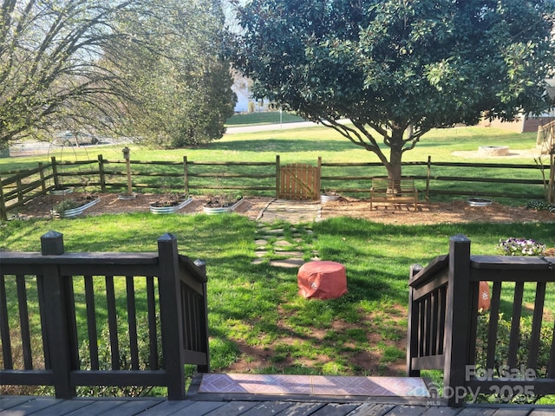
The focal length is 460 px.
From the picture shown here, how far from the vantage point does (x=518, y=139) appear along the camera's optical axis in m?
27.2

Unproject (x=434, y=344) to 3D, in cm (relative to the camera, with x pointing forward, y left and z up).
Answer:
(304, -104, -91)

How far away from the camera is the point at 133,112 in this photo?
11844 millimetres

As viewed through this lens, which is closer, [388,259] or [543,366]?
[543,366]

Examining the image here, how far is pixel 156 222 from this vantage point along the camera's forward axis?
1067 cm

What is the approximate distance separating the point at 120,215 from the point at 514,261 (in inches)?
411

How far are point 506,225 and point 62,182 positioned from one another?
44.2 feet

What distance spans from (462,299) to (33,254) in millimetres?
2340

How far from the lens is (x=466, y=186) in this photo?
1472 centimetres

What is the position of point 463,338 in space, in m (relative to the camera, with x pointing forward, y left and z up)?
(2.45, -1.00, -0.70)

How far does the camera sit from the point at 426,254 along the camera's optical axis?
26.1ft

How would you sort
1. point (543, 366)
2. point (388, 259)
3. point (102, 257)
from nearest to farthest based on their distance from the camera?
1. point (102, 257)
2. point (543, 366)
3. point (388, 259)

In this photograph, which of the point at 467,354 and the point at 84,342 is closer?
the point at 467,354

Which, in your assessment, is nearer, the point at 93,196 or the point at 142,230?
the point at 142,230

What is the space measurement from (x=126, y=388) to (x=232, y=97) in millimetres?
28491

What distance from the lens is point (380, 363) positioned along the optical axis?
4.47 metres

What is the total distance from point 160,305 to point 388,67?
8371mm

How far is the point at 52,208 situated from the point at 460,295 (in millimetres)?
11840

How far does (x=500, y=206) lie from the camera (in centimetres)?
1170

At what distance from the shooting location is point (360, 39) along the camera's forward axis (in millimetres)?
9680

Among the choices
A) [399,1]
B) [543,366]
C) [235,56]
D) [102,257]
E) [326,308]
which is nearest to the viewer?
[102,257]

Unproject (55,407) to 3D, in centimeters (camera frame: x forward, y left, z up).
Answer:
(261, 126, -114)

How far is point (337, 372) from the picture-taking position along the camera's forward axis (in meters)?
4.29
